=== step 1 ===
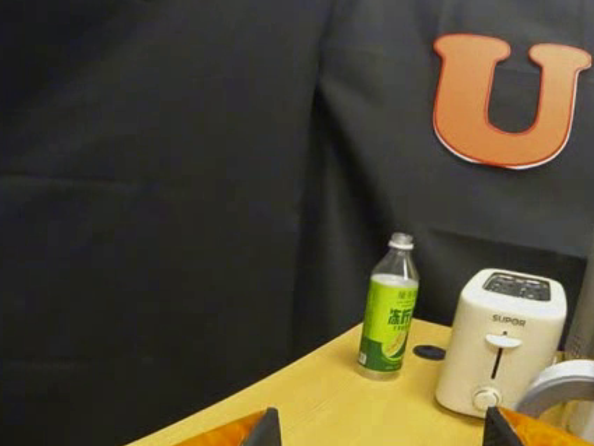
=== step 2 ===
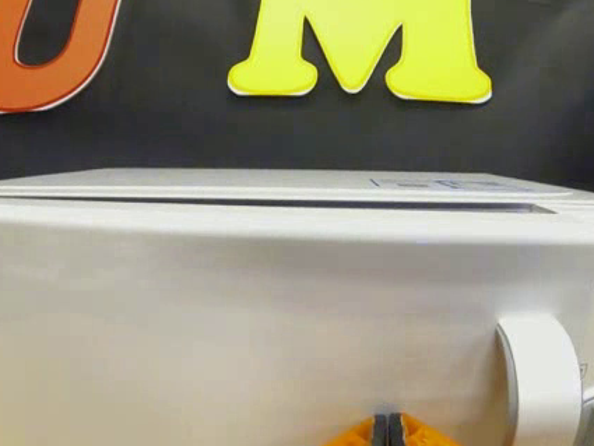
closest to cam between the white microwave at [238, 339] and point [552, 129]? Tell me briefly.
The white microwave at [238, 339], by the look of it.
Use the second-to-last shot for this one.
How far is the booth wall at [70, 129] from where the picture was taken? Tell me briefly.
610 millimetres from the camera.
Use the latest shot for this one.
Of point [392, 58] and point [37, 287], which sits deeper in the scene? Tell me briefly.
point [392, 58]
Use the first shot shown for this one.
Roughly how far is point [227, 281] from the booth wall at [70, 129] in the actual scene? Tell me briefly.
Just about 416 millimetres.
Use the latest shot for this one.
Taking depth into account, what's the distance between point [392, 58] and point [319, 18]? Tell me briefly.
I get 114 millimetres.
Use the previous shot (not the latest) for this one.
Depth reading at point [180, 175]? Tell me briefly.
Close to 735 millimetres.
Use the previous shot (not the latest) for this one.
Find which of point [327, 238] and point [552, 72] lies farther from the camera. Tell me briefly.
Point [327, 238] is deeper.
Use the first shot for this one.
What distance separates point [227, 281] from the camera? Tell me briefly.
About 826 millimetres.
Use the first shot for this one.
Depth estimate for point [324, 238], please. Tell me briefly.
The depth is 918 millimetres.
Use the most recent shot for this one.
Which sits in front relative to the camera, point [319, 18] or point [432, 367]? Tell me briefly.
Point [432, 367] is the nearer one.
